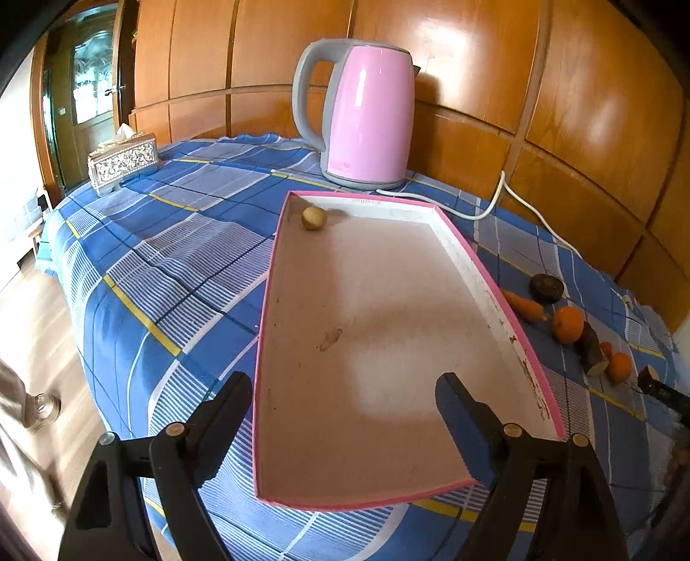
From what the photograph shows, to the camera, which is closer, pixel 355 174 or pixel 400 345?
pixel 400 345

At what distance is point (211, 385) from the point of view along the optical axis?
14.6 centimetres

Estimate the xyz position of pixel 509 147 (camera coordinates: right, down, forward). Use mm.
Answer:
(324, -298, 376)

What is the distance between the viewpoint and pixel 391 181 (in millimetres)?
379

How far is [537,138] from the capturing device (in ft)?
1.085

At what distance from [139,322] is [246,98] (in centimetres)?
69.8

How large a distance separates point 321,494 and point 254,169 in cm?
47.6

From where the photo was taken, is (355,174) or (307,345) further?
(355,174)

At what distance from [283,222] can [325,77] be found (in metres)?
0.466

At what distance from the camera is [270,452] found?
0.404ft

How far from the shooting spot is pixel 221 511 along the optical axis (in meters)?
0.110

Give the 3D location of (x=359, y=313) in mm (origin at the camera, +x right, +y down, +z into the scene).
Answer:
(13, 10, 202)

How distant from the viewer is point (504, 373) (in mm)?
174

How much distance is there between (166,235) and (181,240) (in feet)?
0.102

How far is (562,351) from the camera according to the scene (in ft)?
0.684

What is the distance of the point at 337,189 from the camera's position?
0.371 m

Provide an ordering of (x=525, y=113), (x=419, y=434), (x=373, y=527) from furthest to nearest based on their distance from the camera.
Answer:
(x=525, y=113)
(x=419, y=434)
(x=373, y=527)

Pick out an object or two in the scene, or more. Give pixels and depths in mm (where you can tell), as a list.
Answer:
- glazed door (89, 86)
- pink kettle (365, 117): 306 mm
- blue plaid cloth (181, 242): 248 mm
- tissue box (123, 162)
